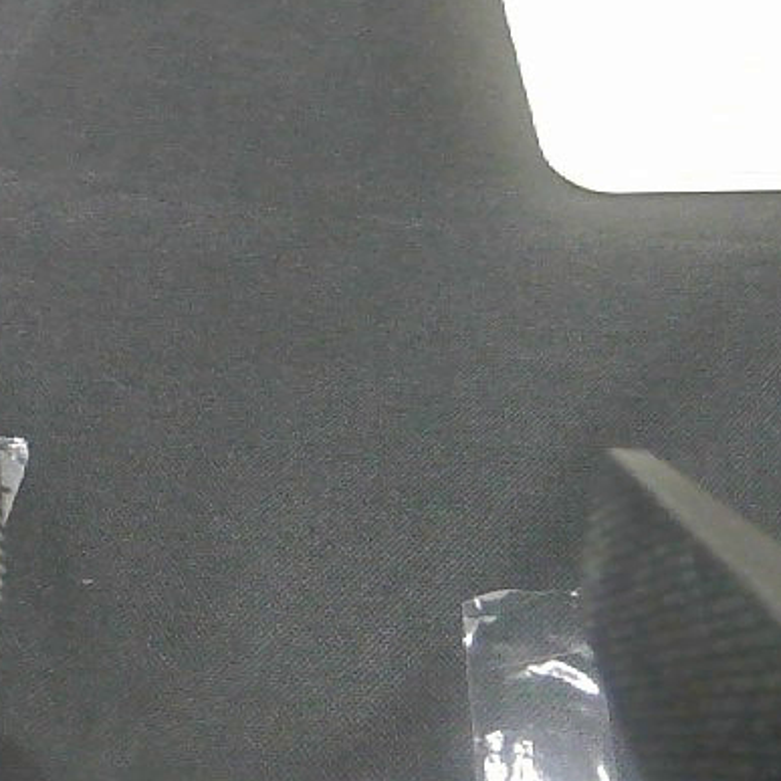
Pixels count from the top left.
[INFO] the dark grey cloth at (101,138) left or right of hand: Left.
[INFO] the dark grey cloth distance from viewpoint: 0.51 m.
